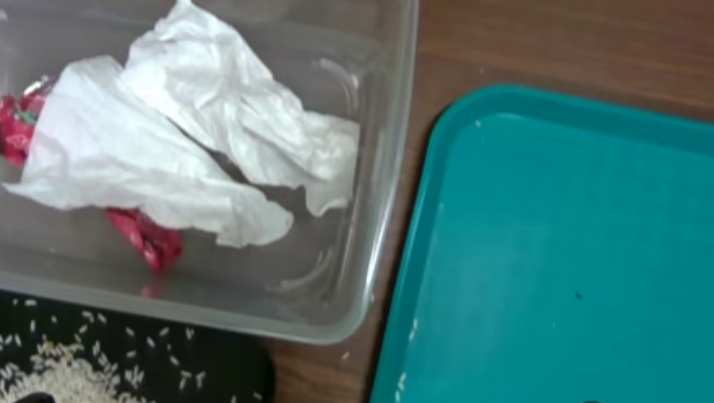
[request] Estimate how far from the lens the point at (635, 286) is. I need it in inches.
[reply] 13.2
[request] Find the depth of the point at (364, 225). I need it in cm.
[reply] 32.9
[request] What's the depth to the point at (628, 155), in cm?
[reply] 34.7
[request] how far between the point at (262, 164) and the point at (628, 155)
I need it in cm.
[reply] 22.9
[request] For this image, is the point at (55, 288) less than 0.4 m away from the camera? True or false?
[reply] true
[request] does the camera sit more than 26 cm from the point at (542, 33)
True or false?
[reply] true
